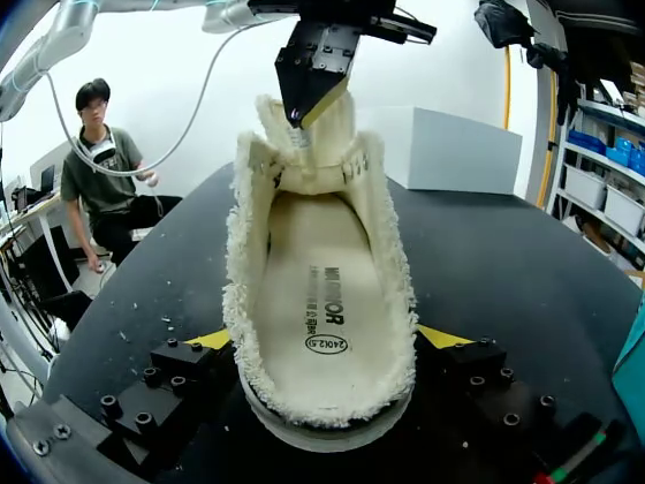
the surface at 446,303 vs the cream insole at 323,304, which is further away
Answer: the surface at 446,303
